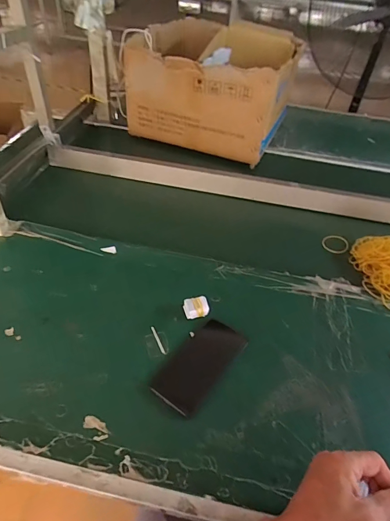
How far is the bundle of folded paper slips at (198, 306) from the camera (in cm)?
60.6
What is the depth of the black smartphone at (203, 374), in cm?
55.3
